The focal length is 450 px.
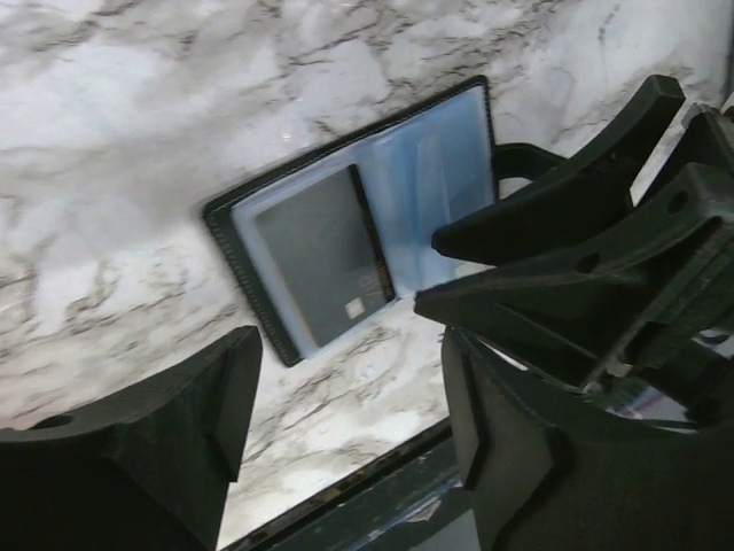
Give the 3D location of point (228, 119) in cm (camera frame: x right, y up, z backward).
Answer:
(-5.8, 6.6, -18.2)

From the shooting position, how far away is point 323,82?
7.63 inches

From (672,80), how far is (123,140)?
21.2cm

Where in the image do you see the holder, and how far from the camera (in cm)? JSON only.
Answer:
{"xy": [325, 258], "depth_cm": 22.0}

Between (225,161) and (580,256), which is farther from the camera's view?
(225,161)

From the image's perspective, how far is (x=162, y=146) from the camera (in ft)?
0.57

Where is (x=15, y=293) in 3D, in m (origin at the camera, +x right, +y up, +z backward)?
(-0.138, -0.005, -0.172)

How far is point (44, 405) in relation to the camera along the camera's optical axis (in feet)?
0.65

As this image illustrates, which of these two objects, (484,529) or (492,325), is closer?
(484,529)

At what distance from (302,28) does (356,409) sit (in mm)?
224

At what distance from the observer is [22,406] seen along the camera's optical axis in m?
0.19

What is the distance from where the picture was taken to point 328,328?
0.790 feet

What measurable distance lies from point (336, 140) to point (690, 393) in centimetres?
41.7

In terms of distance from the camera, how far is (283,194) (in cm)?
19.6

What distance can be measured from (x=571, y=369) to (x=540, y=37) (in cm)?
17.6

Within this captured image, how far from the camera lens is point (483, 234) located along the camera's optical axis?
22.6cm

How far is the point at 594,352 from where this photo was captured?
0.584 feet

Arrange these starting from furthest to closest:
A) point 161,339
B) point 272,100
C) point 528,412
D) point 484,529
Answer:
point 161,339, point 272,100, point 484,529, point 528,412
